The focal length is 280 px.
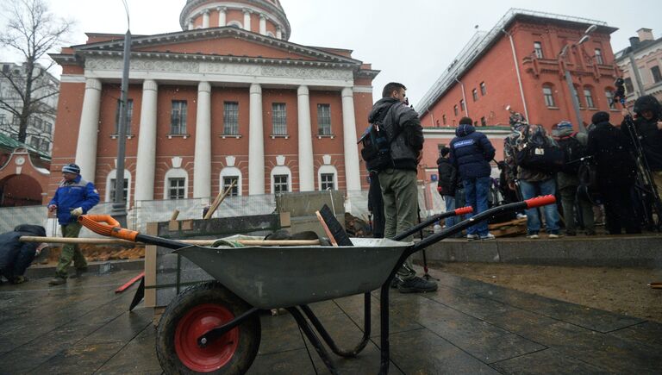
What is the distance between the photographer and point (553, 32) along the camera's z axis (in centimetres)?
2434

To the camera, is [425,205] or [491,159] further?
[425,205]

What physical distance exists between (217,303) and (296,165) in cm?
1678

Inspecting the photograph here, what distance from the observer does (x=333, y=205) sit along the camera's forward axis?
10758mm

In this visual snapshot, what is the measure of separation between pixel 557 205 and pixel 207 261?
6.09 metres

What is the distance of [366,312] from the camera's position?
5.31 feet

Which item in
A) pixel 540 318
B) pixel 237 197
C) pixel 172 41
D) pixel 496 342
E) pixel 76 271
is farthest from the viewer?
pixel 172 41

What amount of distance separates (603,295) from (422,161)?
21423 mm

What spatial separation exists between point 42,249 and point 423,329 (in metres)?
10.2

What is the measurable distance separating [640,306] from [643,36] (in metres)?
51.9

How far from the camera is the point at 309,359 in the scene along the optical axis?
1.63 m

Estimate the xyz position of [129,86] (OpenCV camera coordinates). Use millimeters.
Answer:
(-12070, -6048, 16547)

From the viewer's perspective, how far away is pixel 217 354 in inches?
52.2

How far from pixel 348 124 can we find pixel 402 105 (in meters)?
15.5

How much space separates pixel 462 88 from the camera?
31094 mm

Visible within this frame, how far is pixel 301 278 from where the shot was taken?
1284 mm

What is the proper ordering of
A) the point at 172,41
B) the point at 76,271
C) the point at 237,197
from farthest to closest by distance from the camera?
the point at 172,41 → the point at 237,197 → the point at 76,271

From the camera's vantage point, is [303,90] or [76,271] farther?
[303,90]

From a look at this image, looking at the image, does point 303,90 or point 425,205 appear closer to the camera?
point 425,205

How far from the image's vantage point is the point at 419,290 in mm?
2852

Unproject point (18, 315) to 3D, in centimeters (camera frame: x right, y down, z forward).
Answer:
(-347, 143, 306)

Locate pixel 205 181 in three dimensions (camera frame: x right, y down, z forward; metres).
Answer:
(-7.14, -0.34, 15.70)

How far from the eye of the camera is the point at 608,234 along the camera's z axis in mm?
3904
